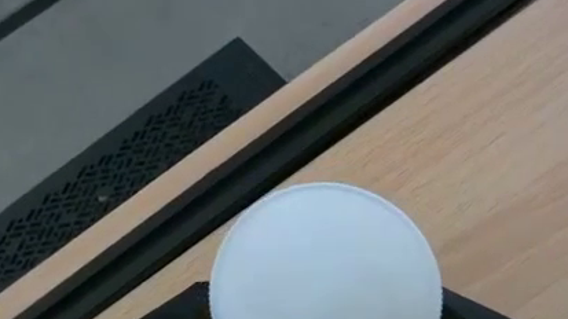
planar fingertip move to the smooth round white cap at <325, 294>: 0.0 cm right / 1.5 cm up
